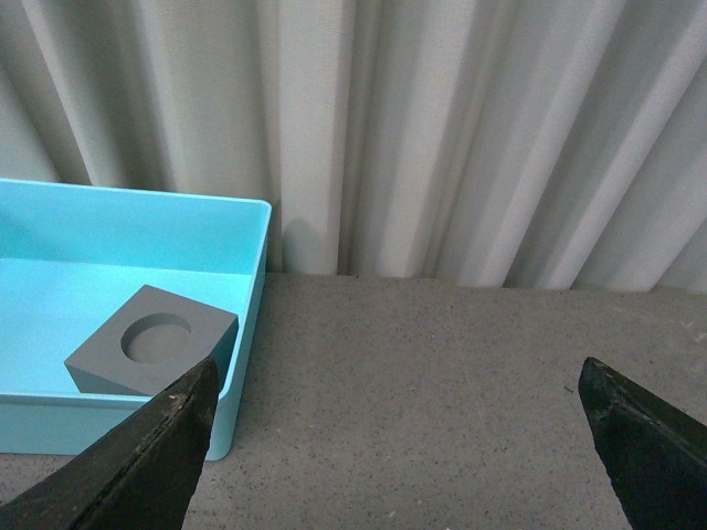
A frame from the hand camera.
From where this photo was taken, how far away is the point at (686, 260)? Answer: I'd estimate 58.0 cm.
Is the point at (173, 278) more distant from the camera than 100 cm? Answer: no
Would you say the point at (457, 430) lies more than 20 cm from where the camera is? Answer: yes
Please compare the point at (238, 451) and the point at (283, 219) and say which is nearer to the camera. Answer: The nearer one is the point at (238, 451).
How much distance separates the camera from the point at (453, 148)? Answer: Close to 47.9 cm.
